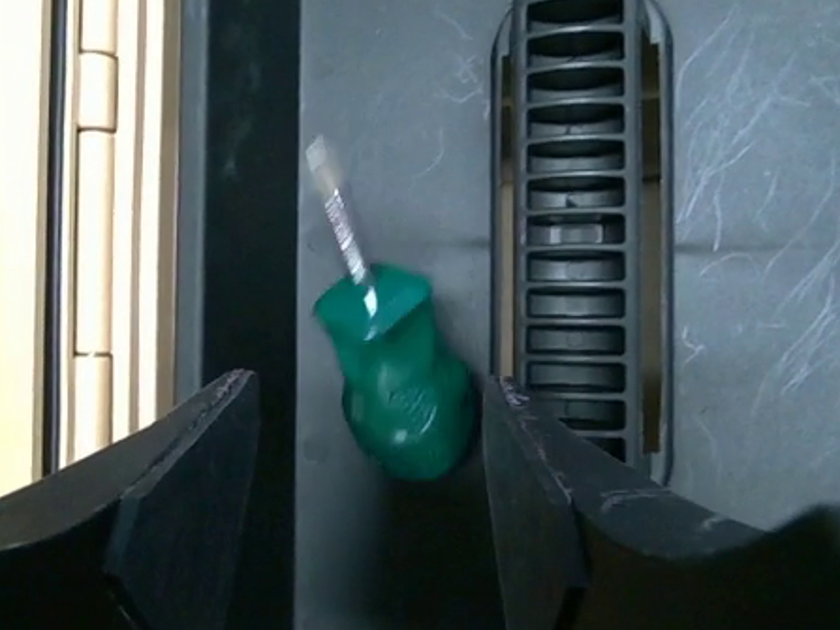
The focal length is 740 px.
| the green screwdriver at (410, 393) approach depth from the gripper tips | 2.5 centimeters |
